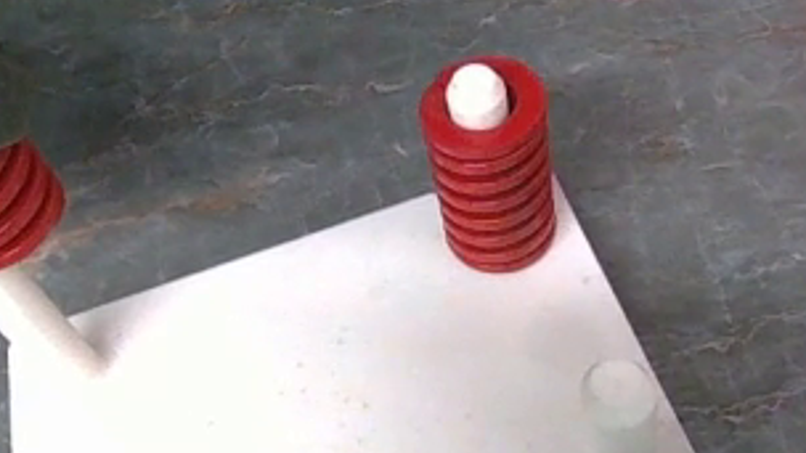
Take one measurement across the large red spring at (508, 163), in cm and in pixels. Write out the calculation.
Real size: about 2.7 cm
Endpoints: (434, 169), (551, 161)
Size in pixels = sqrt((551 - 434)^2 + (169 - 161)^2) = 117 px
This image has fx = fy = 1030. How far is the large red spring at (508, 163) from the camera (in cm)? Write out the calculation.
Depth = focal length * real size / size in pixels = 1030 * 2.7 / 117 = 23.8 cm
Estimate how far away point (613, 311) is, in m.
0.251
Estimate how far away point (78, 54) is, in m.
0.369
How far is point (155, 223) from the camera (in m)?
0.314
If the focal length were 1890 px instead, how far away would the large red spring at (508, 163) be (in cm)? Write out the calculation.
Depth = focal length * real size / size in pixels = 1890 * 2.7 / 117 = 43.6 cm
